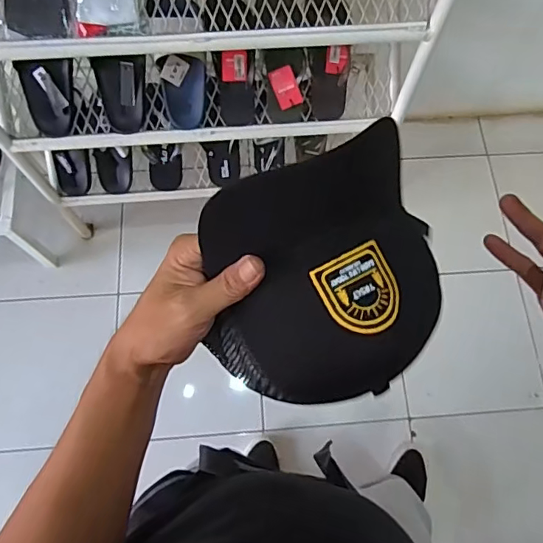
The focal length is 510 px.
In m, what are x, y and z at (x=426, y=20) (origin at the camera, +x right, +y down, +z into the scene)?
(0.260, -0.424, 0.812)

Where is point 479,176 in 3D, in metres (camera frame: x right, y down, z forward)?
(0.689, -0.322, 1.650)

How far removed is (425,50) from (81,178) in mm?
890

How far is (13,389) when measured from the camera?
152.1cm

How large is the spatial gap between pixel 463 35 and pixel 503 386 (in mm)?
988

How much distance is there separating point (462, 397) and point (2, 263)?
1400mm

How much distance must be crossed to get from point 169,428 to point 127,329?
1080mm

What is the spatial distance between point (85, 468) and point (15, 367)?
4.275 ft

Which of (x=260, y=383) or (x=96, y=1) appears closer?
(x=260, y=383)

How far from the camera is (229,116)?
3.532ft

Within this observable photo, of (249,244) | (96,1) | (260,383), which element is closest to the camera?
(249,244)

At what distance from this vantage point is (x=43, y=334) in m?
1.566

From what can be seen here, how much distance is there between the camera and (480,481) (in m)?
1.380

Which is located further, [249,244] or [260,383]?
[260,383]

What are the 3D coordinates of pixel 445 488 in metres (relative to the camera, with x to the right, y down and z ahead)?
(0.464, 0.564, 1.408)

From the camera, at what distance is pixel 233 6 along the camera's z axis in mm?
808

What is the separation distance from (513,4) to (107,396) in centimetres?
136.9

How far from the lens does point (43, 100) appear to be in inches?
40.30

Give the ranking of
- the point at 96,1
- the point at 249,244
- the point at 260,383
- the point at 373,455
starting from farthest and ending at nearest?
the point at 373,455 → the point at 96,1 → the point at 260,383 → the point at 249,244

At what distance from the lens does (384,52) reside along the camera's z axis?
1.059 m

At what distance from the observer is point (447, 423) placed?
1428mm

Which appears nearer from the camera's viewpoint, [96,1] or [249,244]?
[249,244]

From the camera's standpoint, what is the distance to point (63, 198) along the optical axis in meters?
1.340
